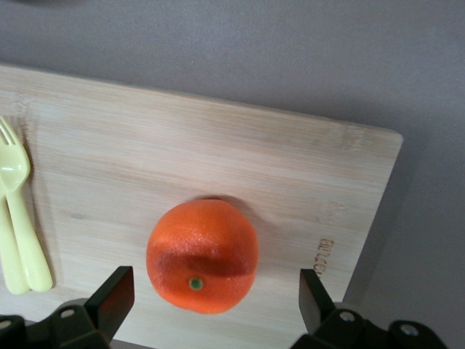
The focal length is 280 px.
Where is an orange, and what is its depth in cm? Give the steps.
Position in the image: (202, 256)
Opposite edges: (202, 199), (202, 313)
Apparent span = 313 − 199 = 114 px
Physical span ≈ 7.3 cm
Depth = focal length × physical span ÷ apparent span = 280 × 7.3 ÷ 114 = 17.9 cm
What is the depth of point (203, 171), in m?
0.202
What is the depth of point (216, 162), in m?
0.199
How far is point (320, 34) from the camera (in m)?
0.175
